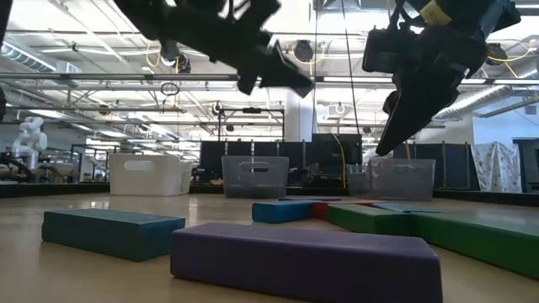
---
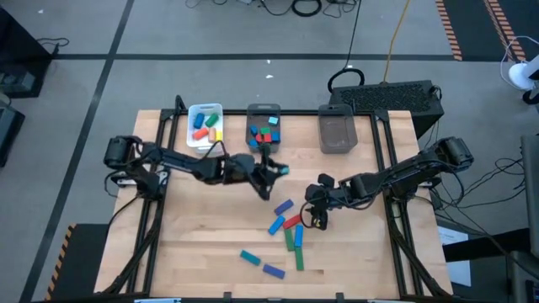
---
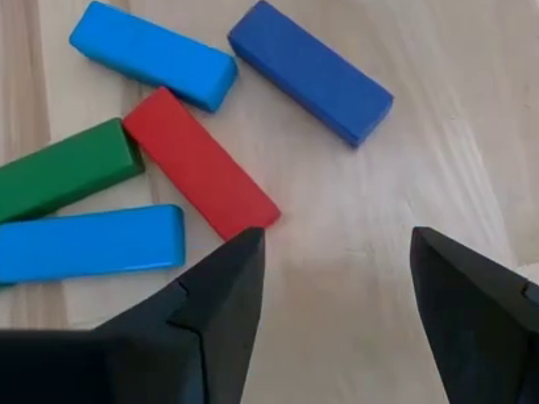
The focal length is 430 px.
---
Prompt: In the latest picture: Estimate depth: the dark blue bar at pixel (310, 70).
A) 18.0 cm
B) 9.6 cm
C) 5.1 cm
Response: A

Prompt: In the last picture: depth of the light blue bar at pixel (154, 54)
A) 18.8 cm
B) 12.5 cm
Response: A

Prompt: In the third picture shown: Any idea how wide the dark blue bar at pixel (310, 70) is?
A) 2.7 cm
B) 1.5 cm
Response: A

